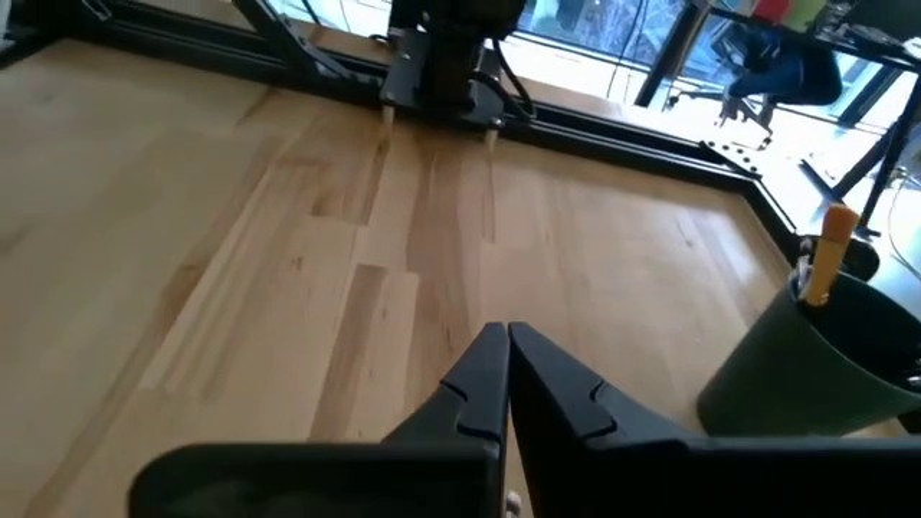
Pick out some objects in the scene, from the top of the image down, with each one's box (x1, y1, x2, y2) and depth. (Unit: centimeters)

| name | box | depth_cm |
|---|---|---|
| blue office chair | [669, 32, 843, 148] | 260.1 |
| orange handled brush | [800, 204, 859, 308] | 18.8 |
| dark green cup | [698, 275, 921, 436] | 21.5 |

